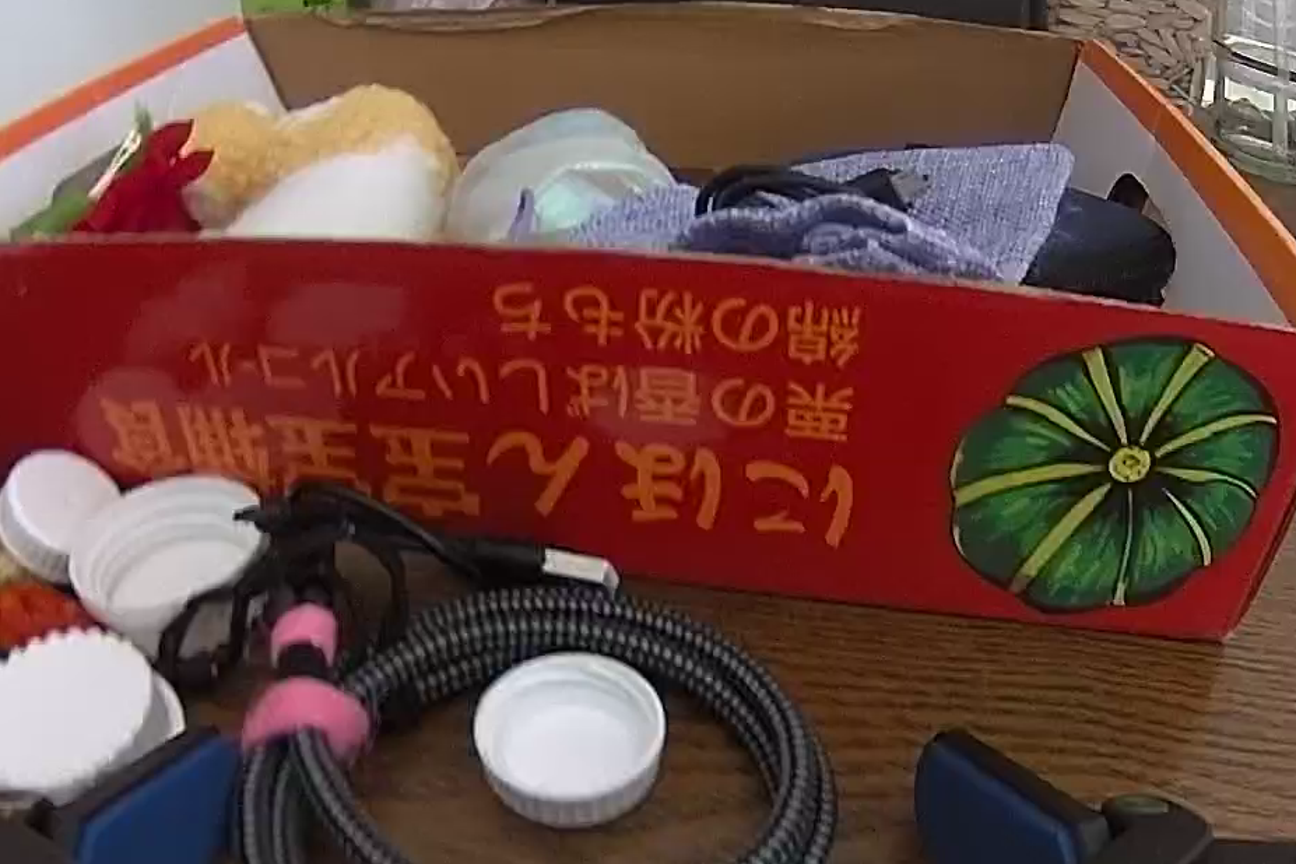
In the camera image, which way does the gripper travel when it goes straight from the ridged white lid over to the white bottle cap at pixel column 569, row 737: left or right?
A: left
B: right
Answer:
B
If this photo were rotated a quarter turn clockwise, which part would the ridged white lid end up in, top or bottom?
A: bottom
B: top
Answer:
B
